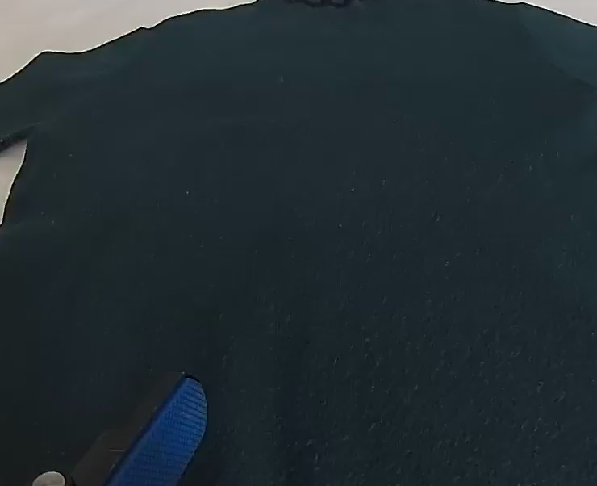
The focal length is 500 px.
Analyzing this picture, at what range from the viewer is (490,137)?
395 mm

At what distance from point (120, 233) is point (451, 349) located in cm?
27.0

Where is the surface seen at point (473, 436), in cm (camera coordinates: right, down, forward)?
(9.6, 11.2, 25.9)

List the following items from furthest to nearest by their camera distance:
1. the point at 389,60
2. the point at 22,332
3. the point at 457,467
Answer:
the point at 389,60
the point at 22,332
the point at 457,467

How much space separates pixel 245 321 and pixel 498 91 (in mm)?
312

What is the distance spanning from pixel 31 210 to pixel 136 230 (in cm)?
13.5

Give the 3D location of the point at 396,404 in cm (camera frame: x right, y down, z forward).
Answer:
(5.5, 9.4, 27.9)

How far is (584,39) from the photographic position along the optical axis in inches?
18.38

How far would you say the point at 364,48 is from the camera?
500mm

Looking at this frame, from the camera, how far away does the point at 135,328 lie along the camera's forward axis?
0.34m

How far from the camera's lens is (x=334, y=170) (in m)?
0.40

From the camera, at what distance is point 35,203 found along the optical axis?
436 mm

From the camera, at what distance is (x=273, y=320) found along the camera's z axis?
325mm

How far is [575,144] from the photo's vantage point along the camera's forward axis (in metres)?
0.38

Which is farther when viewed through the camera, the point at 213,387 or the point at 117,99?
the point at 117,99

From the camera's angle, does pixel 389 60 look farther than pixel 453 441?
Yes

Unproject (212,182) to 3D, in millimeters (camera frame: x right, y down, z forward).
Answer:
(-72, -50, 412)

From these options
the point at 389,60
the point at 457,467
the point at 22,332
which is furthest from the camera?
the point at 389,60

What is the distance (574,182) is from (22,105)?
62.1cm

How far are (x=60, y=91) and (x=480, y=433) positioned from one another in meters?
0.58

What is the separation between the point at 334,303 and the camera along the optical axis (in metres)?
0.33

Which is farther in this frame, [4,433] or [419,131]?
[419,131]

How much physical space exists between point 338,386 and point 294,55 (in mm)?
362
